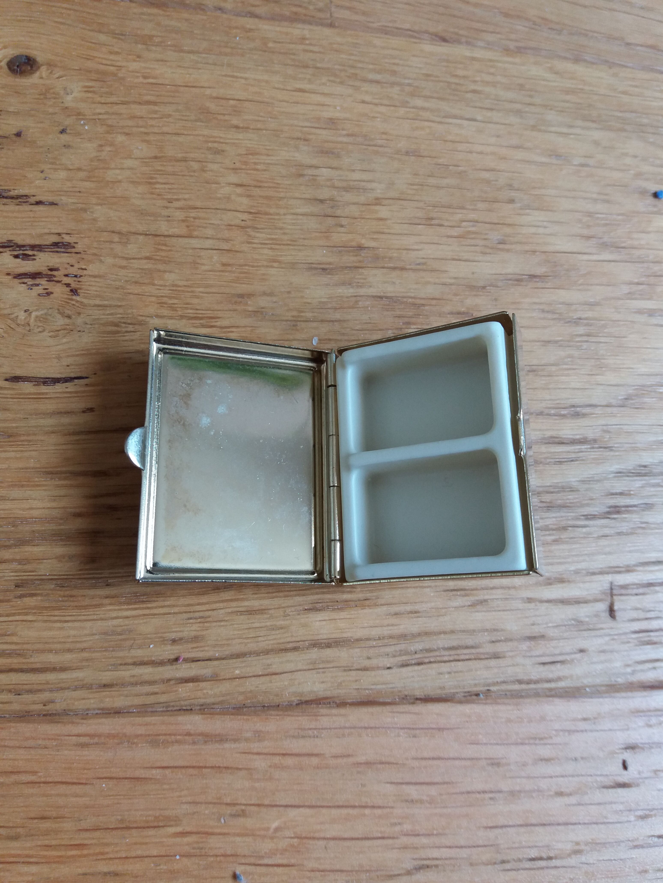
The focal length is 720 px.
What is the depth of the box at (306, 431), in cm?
14.2
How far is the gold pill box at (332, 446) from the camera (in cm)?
14.2
